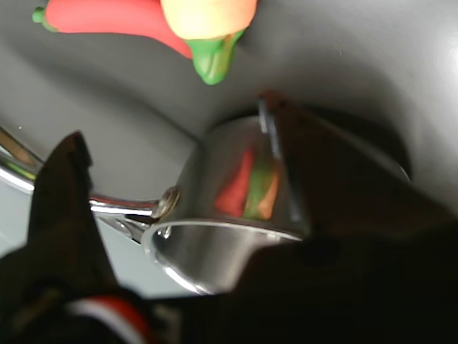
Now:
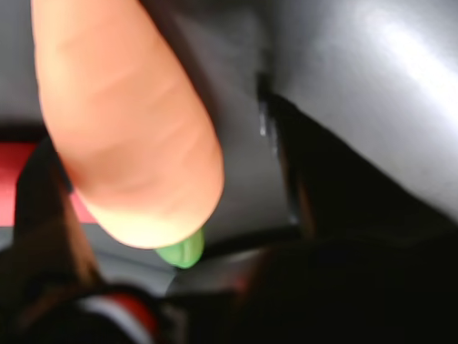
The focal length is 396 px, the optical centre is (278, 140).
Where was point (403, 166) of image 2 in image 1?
[390, 61]
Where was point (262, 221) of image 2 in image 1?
[281, 91]
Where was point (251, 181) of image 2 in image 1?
[277, 43]
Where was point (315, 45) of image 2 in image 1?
out of view
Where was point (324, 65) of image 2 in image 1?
out of view
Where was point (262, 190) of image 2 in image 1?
[284, 55]
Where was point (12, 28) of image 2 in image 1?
out of view
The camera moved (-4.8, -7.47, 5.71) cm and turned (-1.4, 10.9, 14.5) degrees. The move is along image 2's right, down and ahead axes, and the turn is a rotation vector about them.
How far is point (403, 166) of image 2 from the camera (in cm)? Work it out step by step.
Same point in image 1: (390, 61)
Lens distortion: too large to triangulate
Depth ~ 17.4 cm
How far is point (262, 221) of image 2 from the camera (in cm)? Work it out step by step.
Same point in image 1: (281, 91)
Lens distortion: small
Corrected for the turn = (281, 91) rotated by (1.4, -10.9, -14.5) degrees = (192, 91)
Shift in y = 91 - 221 = -130 px
Pixels from centre = 91 - 140 = -49 px
Depth = (focal length * move down - pixels from centre * move ahead) / shift = (396 * (-7.47) - (-49) * 5.71) / (-130) = (-2958.12 - (-279.79)) / (-130) = -2678.33 / (-130) = 20.6 cm
